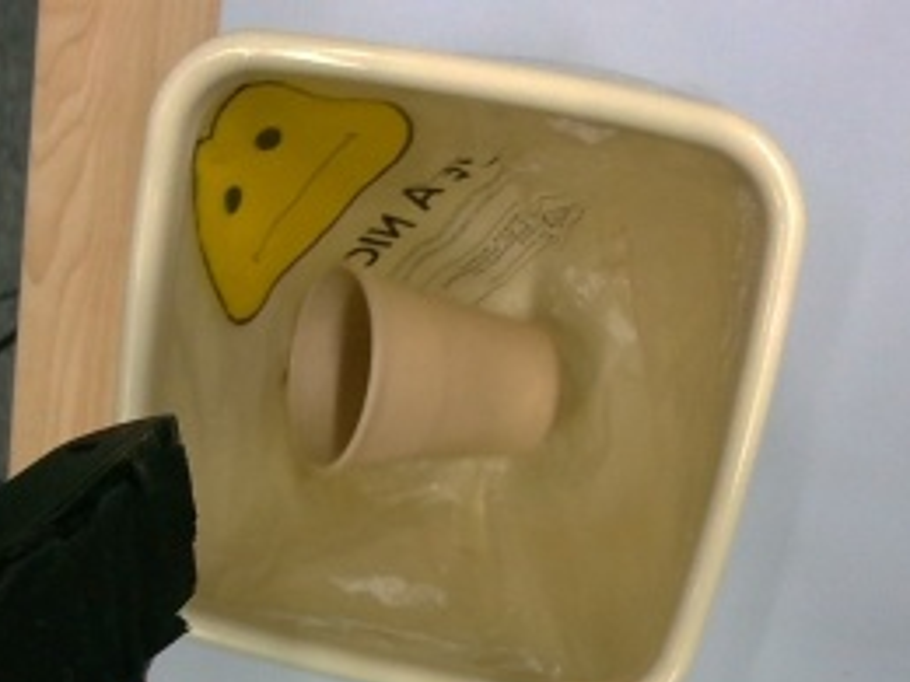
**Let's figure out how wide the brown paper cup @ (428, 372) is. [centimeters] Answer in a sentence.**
The brown paper cup @ (428, 372) has a width of 5.4 centimeters.

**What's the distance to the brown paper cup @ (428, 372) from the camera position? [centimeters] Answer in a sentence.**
The depth of the brown paper cup @ (428, 372) is 24.0 centimeters.

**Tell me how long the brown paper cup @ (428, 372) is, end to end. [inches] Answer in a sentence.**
The longest visible dimension of the brown paper cup @ (428, 372) is 3.9 inches.

